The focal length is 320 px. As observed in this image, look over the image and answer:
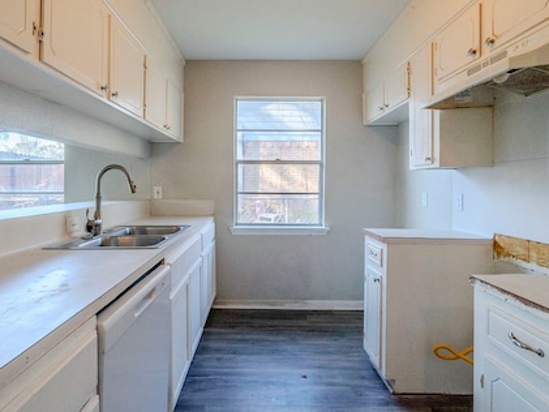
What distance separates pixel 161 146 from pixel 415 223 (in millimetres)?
2538

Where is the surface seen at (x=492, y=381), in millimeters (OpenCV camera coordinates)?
(751, 602, 1226)

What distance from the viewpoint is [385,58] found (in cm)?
267

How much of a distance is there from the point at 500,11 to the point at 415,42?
80cm

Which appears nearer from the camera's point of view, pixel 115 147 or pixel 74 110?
pixel 74 110

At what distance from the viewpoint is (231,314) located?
3.12 meters

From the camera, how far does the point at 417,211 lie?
2875 millimetres

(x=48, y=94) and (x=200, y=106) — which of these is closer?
(x=48, y=94)

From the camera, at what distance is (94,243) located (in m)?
1.73

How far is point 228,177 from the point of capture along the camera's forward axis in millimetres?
3225

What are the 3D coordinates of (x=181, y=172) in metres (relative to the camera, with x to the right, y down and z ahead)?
(-0.97, -0.36, 3.18)

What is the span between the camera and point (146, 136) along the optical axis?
2771mm

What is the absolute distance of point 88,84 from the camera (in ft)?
4.30

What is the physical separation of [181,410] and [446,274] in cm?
173

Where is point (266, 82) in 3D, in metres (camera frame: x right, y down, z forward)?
(-0.10, -1.30, 3.18)

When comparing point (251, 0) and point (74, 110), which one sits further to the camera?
point (251, 0)

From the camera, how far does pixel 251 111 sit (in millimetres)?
3271

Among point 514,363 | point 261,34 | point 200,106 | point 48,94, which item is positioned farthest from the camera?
point 200,106

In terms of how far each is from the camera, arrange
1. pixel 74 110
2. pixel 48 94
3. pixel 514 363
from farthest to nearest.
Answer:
pixel 74 110, pixel 48 94, pixel 514 363

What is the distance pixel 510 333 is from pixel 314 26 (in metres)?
2.33

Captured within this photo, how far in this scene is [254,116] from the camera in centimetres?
328

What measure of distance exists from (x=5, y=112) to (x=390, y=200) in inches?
124

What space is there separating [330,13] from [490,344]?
7.28ft
